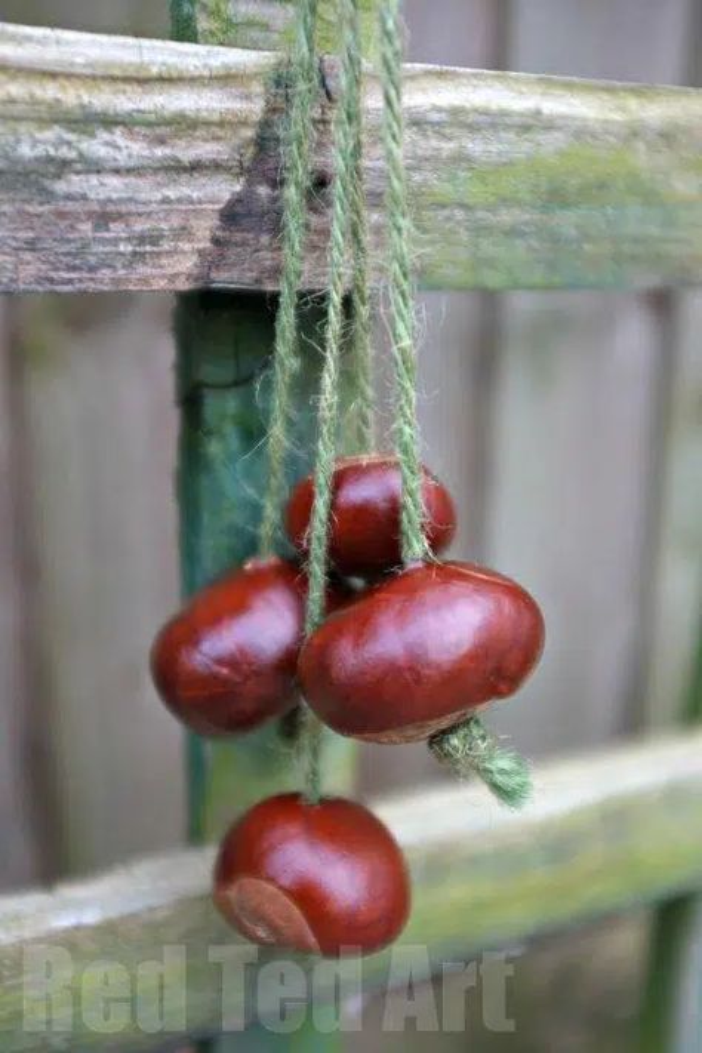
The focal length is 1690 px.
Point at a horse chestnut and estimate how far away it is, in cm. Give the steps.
Position in the image: (419, 652)
Opposite edges: (307, 696), (538, 607)
Span in the image = sqrt((538 - 307)^2 + (696 - 607)^2) = 248 px
Actual span: about 3.5 cm
Distance from the camera = focal length * actual span / span in the image = 1690 * 3.5 / 248 = 23.9 cm
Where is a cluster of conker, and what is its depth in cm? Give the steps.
Position in the image: (351, 690)
Opposite edges: (276, 944), (396, 459)
Span in the image = sqrt((396 - 276)^2 + (944 - 459)^2) = 500 px
Actual span: about 7.6 cm
Distance from the camera = focal length * actual span / span in the image = 1690 * 7.6 / 500 = 25.7 cm
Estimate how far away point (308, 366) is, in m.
0.292
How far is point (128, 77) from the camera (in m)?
0.257
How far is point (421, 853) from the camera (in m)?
0.339
